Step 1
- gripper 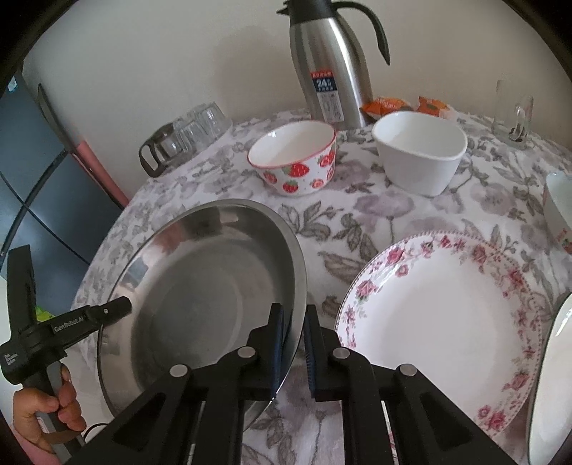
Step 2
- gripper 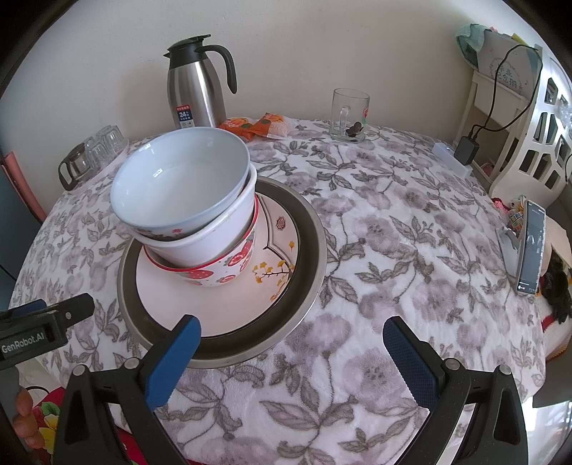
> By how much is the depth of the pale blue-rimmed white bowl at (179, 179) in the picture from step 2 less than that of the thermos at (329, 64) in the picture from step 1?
8.0 cm.
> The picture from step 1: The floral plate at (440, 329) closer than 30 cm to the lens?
Yes.
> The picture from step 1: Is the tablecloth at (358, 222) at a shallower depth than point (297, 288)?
No.
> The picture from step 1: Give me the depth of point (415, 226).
19.2 cm.
